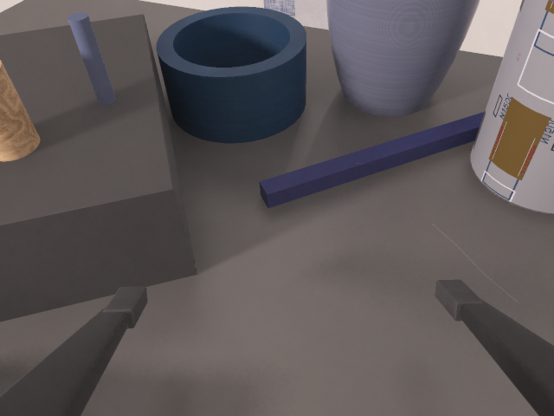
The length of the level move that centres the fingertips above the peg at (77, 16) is 137 mm.
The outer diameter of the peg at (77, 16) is 9 mm.
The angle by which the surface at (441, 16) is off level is 86°.
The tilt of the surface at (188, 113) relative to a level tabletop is 90°.
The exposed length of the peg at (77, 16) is 43 mm.
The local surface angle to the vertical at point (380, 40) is 7°.
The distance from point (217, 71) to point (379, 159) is 108 mm.
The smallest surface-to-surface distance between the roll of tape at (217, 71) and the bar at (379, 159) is 48 mm.
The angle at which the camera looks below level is 46°.
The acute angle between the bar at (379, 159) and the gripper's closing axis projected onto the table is 21°.
